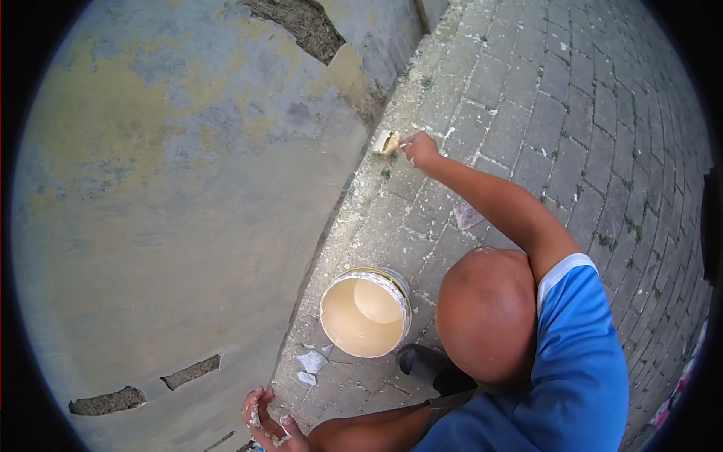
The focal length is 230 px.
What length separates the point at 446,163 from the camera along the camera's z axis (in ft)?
1.24

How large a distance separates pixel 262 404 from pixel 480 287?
0.34 metres

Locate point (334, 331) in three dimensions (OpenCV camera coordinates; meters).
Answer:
(-0.075, 0.256, 0.520)

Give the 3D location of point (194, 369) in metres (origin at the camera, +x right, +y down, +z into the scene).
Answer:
(-0.395, 0.329, 0.345)

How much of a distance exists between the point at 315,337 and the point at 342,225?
0.40 metres

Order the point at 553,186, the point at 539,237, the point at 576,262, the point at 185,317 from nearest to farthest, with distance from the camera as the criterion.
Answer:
the point at 576,262 → the point at 539,237 → the point at 185,317 → the point at 553,186

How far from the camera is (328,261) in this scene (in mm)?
691

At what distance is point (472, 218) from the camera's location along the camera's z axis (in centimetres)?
55.2

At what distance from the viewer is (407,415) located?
1.093 feet

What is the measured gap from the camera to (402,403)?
611mm

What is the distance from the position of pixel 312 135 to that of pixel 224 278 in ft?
1.07

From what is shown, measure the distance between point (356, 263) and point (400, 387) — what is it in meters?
0.44

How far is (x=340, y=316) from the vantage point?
1.881 ft

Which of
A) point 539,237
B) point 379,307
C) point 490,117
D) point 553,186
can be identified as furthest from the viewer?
point 379,307

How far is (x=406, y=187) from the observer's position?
24.28 inches

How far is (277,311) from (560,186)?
2.813ft

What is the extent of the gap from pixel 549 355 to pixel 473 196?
26.2cm

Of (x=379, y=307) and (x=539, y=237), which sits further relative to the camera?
(x=379, y=307)

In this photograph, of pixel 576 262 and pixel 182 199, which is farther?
pixel 182 199

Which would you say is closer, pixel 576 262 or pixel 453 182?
pixel 576 262

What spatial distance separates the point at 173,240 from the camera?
0.25 metres

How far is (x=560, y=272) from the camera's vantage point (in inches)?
6.16

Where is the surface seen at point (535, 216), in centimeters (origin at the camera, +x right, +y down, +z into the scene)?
(21.2, -1.3, 23.5)
